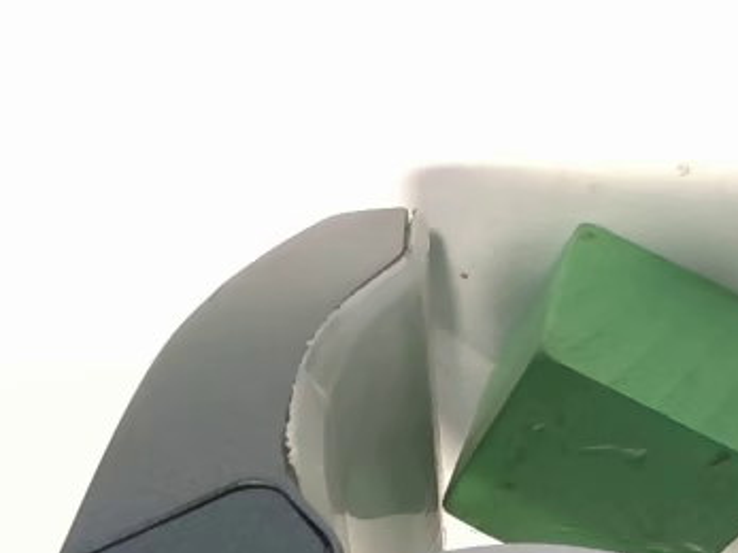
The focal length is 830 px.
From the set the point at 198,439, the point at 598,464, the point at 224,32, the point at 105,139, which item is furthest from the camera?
the point at 105,139

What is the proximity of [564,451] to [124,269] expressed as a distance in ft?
0.37

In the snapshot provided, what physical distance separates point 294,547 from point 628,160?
3.45 inches

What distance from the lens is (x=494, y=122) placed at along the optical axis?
135mm

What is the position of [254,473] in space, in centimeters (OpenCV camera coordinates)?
(-1.0, 1.8, 7.5)

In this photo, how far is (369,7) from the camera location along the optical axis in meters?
0.13

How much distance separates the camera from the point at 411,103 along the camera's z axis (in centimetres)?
13.8

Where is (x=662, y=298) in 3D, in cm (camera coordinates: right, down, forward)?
(4.5, 0.3, 12.5)

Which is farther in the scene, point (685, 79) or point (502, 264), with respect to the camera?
point (502, 264)

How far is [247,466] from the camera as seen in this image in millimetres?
76

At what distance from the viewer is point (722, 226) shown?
0.13 metres

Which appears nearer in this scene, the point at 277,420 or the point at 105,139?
the point at 277,420

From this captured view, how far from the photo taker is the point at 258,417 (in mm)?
81

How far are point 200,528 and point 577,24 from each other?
8.9 centimetres

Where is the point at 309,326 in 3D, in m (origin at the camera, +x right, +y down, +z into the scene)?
(-0.006, 0.005, 0.091)

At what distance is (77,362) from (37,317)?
15mm

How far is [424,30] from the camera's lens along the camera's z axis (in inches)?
5.12

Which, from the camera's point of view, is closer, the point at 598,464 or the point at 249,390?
the point at 249,390

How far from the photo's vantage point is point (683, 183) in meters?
0.13

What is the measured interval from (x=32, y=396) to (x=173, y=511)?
171 mm

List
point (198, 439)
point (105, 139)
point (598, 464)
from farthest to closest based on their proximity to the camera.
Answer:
point (105, 139) → point (598, 464) → point (198, 439)

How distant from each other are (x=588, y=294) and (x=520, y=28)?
0.135ft

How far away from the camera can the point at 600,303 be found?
12.0cm
